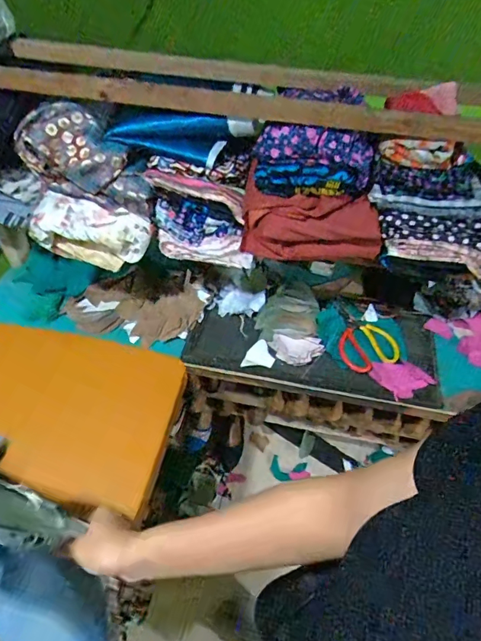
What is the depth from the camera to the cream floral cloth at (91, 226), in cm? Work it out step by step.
Opposite edges: (32, 212), (148, 247)
Physical size across the line of sight ~ 21.5 cm
Size in the image = sqrt((148 - 32)**2 + (247 - 212)**2) = 121 px
Focal length ~ 430 px
Distance from the camera = focal length * physical size / size in the image = 430 * 21.5 / 121 = 76.4 cm
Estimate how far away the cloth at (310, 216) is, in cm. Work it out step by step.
Opposite edges: (243, 202), (381, 248)
Physical size across the line of sight ~ 24.1 cm
Size in the image = sqrt((381 - 243)**2 + (248 - 202)**2) = 145 px
Distance from the camera = focal length * physical size / size in the image = 430 * 24.1 / 145 = 71.5 cm
